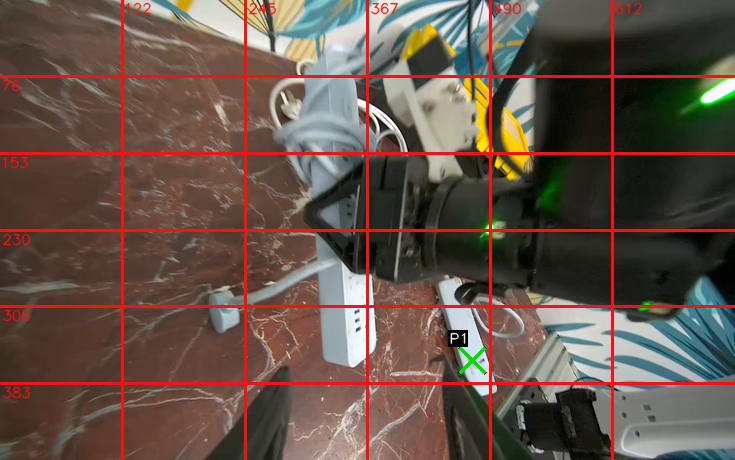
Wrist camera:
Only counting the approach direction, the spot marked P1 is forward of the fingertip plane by 8.5 in.
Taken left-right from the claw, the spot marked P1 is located 6.7 in right.
